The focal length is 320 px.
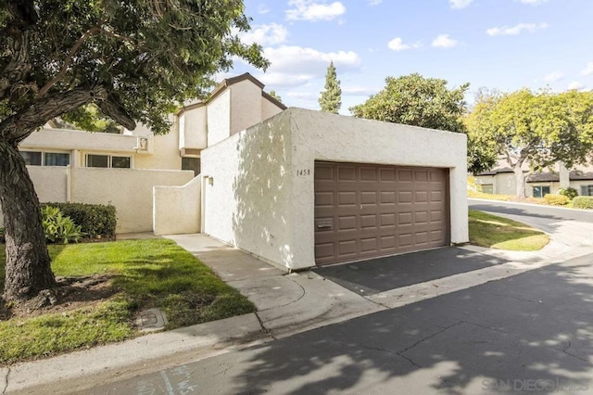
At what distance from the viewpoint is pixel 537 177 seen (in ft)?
113

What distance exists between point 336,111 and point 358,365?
39552 millimetres

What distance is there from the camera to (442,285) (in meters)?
6.25

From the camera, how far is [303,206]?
7.00 meters

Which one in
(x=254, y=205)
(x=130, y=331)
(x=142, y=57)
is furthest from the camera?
(x=254, y=205)

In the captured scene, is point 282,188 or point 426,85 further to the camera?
point 426,85

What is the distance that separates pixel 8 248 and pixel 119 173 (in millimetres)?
8750

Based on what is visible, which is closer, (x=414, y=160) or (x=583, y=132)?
(x=414, y=160)

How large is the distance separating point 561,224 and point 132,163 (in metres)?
21.5

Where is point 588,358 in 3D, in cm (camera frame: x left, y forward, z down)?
(-307, 337, 169)

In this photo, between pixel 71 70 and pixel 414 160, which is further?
pixel 414 160

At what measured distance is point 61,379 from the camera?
324cm

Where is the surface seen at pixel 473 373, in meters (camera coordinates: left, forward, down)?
(-1.74, 3.16, 1.73)

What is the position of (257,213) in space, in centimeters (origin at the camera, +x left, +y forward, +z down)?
(103, 841, 42)

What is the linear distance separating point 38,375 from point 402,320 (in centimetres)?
432

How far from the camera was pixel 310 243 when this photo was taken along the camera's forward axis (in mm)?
7137

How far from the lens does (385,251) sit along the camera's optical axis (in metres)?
8.56

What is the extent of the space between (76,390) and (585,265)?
32.8 feet

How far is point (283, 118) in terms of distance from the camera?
7.17 meters

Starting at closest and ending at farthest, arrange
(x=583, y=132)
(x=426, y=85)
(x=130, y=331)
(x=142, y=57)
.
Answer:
(x=130, y=331) → (x=142, y=57) → (x=426, y=85) → (x=583, y=132)

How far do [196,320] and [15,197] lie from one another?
3267 mm

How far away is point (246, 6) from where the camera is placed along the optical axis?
6344 mm

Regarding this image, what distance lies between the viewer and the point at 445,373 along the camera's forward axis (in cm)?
317
